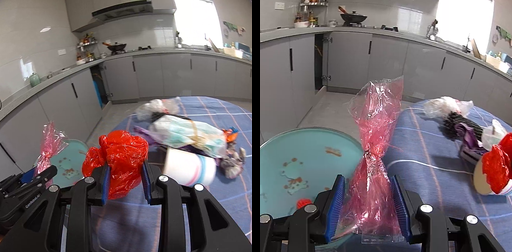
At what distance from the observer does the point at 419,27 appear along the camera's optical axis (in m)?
1.827

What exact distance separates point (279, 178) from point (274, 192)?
3.4 centimetres

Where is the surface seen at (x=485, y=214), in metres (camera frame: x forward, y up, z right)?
(0.172, -0.124, 0.155)

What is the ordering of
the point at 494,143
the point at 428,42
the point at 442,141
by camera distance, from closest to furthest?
the point at 494,143
the point at 442,141
the point at 428,42

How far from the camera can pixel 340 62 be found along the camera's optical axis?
61.52 inches

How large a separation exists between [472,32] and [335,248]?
8.904 ft

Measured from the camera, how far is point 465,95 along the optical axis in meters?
1.812

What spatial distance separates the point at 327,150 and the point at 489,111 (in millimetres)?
2317

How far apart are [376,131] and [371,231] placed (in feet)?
0.253

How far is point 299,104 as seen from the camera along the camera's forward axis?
40.54 inches

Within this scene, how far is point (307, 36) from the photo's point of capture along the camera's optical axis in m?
0.893

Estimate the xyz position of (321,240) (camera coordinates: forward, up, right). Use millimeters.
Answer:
(54, -53, -28)

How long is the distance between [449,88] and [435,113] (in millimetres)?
1630

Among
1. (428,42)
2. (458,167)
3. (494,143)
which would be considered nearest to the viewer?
(494,143)

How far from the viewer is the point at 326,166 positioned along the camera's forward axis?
32.1cm

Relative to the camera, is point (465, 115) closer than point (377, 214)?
No

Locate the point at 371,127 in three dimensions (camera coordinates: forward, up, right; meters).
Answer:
(0.122, -0.001, -0.011)

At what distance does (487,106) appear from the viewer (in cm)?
188.6

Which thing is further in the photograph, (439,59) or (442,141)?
(439,59)

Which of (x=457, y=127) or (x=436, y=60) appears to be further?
(x=436, y=60)

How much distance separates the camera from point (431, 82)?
1.728 m

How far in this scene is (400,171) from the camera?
205 millimetres

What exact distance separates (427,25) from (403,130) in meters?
2.145
